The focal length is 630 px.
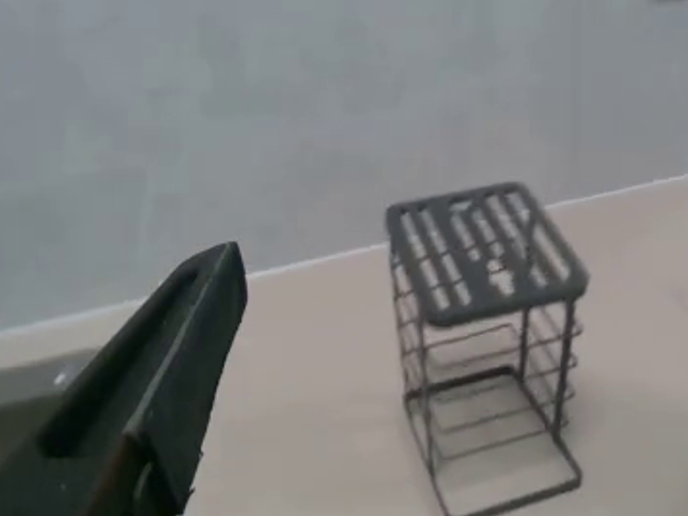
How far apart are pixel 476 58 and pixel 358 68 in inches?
5.91

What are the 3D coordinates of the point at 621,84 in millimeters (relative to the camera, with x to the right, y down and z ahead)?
(383, -242, 838)

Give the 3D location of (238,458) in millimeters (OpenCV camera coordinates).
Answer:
(-95, 184, 584)

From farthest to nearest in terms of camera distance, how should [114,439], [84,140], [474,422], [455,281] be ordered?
[84,140] > [474,422] > [455,281] > [114,439]

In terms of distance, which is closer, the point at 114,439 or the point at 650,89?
the point at 114,439

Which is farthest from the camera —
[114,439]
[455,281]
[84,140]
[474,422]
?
[84,140]

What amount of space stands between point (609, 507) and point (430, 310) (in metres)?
0.243

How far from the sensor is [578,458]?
51.6 centimetres

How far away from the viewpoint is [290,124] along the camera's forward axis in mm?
774

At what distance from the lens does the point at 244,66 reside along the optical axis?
0.733 metres

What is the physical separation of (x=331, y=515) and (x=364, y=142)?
0.461m

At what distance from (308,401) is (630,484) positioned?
31.4 cm

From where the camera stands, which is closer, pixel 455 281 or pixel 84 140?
pixel 455 281

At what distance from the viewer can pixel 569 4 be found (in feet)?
2.526

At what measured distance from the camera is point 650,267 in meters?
0.745

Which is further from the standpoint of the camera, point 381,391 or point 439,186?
point 439,186

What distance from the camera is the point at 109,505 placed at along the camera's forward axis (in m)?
0.077

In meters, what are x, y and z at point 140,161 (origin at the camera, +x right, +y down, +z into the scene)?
(-0.228, -0.109, 0.761)

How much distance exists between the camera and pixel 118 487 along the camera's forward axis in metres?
0.080

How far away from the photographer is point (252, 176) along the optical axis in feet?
2.614

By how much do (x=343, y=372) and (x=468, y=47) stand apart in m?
0.422

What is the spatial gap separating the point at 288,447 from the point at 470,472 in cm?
17.1

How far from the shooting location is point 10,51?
0.684 meters
